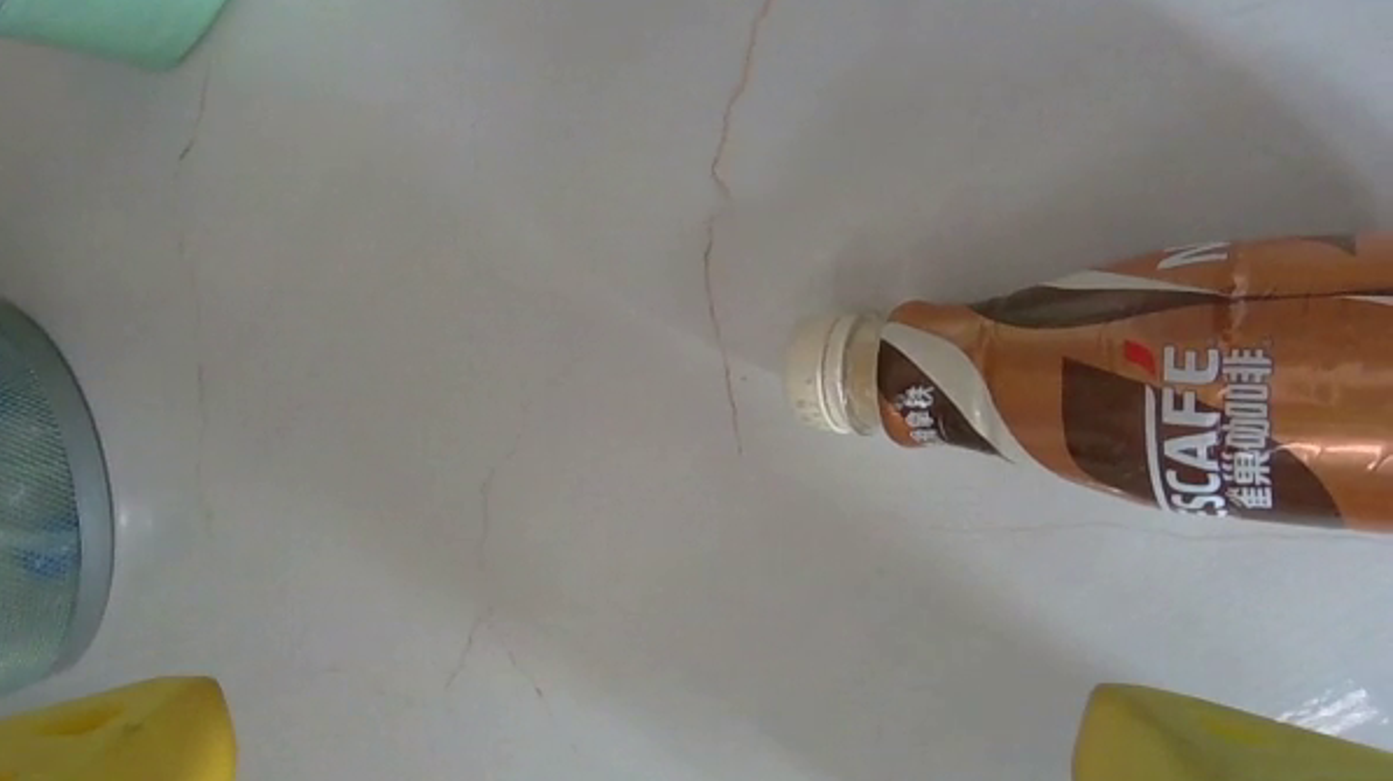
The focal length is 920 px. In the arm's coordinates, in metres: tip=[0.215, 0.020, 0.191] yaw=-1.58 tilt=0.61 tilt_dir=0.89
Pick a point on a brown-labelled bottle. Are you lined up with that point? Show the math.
Brown-labelled bottle: pixel (1202, 376)
Going straight down, the gripper lands at: (969, 467)
Error right in the image ≈ 0.052 m
Error up in the image ≈ 0.030 m
Image right, in the arm's axes = (cos(yaw), sin(yaw)) = (cos(-1.58), sin(-1.58)) = (-0.009, -1.000)
Image up, in the arm's axes = (-sin(yaw), cos(yaw)) = (1.000, -0.009)
Move = error right × image right + error up × image up = 0.052 × (-0.009, -1.000) + 0.030 × (1.000, -0.009) = (0.030, -0.052) m
Target = tip + move = (0.215, 0.020) + (0.030, -0.052) = (0.245, -0.032) m
Distance to move = √(0.030² + (-0.052)²) = 0.060 m
Lined up (within 0.02 m)? 0.060 ≥ 0.02, so no
